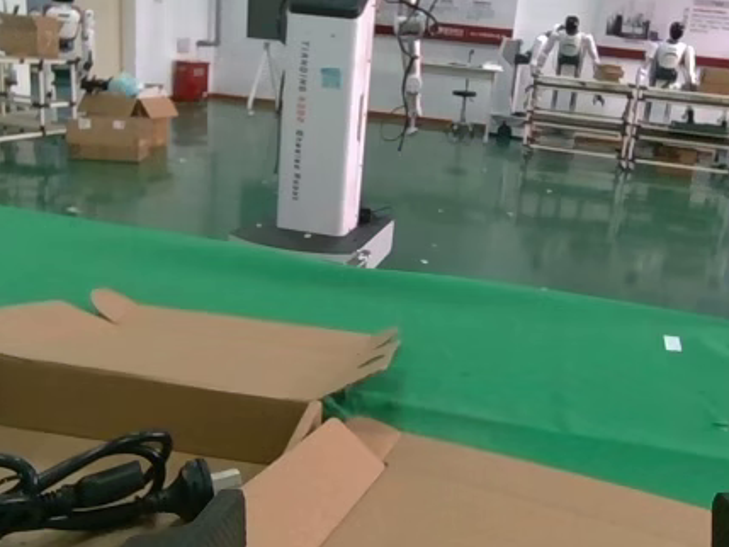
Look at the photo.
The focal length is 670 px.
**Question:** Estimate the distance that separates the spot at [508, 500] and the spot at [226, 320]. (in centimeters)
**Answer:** 35.6 cm.

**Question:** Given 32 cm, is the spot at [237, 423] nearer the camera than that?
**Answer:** No.

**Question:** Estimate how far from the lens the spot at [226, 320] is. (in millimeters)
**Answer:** 679 mm.

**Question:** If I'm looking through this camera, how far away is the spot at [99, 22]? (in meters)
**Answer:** 6.191 m.

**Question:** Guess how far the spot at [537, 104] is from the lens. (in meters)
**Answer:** 5.821 m.

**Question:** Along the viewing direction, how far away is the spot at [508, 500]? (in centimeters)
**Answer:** 42.3 cm.

